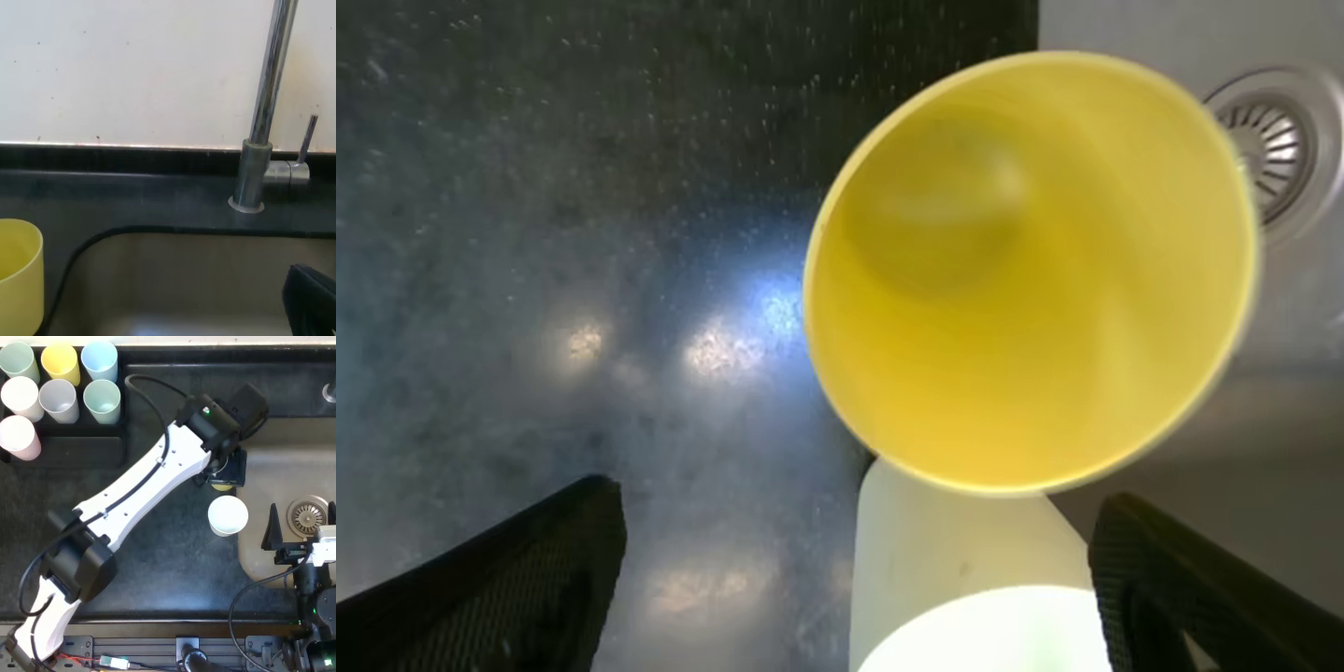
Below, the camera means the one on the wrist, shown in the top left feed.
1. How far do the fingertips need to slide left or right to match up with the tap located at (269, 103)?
That's 14.7 cm right.
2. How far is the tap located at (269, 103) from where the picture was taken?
The tap located at (269, 103) sits about 35.8 cm away.
